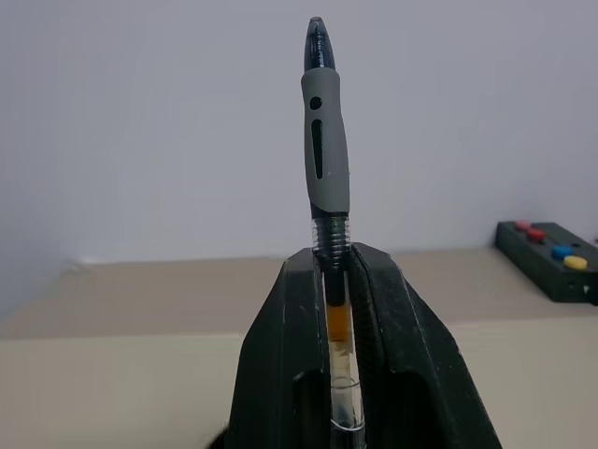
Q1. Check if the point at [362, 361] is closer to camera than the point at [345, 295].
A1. yes

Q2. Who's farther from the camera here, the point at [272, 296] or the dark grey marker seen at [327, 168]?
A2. Of the two, the point at [272, 296] and the dark grey marker seen at [327, 168], the farther is the dark grey marker seen at [327, 168].

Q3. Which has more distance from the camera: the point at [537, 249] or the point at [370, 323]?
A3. Between the point at [370, 323] and the point at [537, 249], the greater distance from the camera belongs to the point at [537, 249].

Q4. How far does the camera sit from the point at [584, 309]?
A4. The distance between the lens and the point at [584, 309] is 41.5 centimetres.

